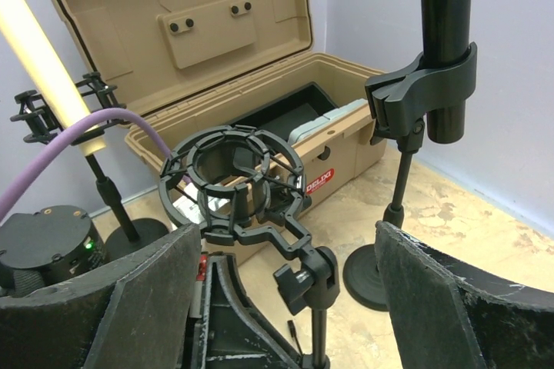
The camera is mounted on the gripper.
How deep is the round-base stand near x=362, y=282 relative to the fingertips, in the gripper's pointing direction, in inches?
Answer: 5.9
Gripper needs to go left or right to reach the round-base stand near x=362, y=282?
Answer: right
